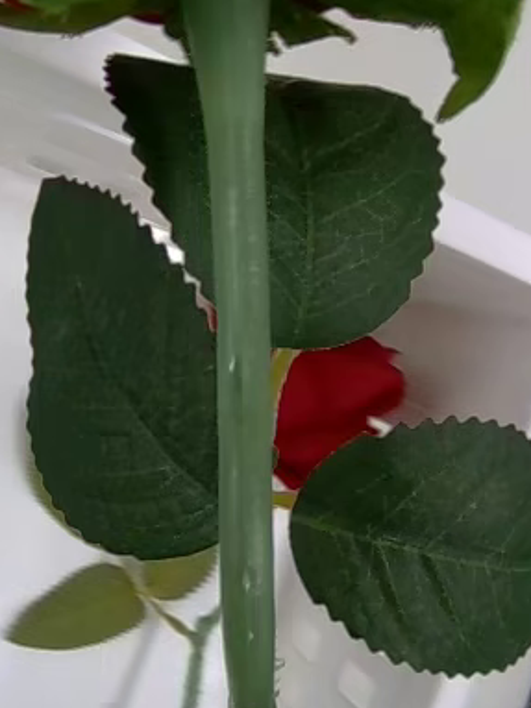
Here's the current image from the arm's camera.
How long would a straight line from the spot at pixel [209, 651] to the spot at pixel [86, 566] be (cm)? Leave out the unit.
7.7
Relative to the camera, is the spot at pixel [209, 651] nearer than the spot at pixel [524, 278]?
no
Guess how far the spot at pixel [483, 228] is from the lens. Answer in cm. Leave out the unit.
23.1
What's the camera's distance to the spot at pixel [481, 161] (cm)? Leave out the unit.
37.1
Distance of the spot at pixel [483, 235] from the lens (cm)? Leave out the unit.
23.2
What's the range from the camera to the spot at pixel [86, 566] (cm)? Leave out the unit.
30.4
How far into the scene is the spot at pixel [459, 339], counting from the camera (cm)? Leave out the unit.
28.4
